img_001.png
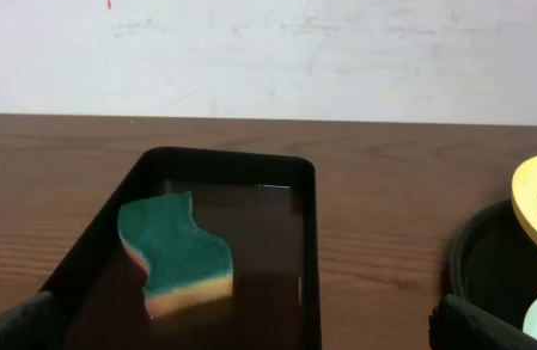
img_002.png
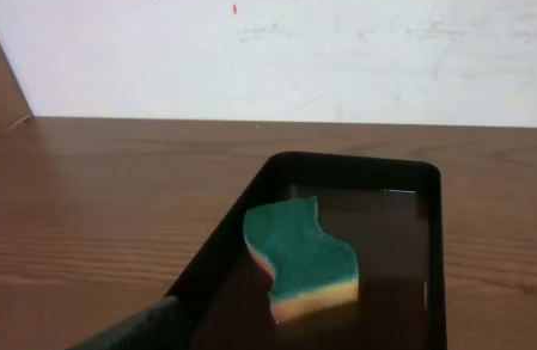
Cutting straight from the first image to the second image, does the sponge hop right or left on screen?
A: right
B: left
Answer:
A: right
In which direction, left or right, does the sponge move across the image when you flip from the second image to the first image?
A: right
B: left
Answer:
B: left
